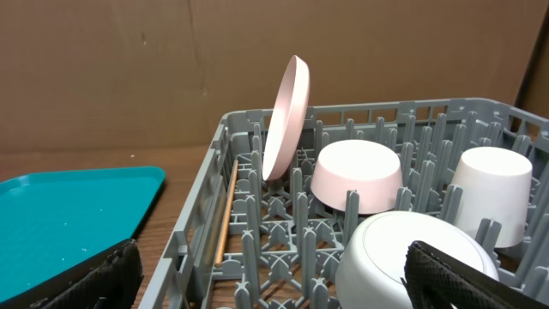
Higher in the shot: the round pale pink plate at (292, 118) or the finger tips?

the round pale pink plate at (292, 118)

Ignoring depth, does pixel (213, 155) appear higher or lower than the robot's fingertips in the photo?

higher

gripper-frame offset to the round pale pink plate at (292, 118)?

0.9in to the right, 0.9in down, 9.1in forward

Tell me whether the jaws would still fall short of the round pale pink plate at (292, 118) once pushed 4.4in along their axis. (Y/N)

Y

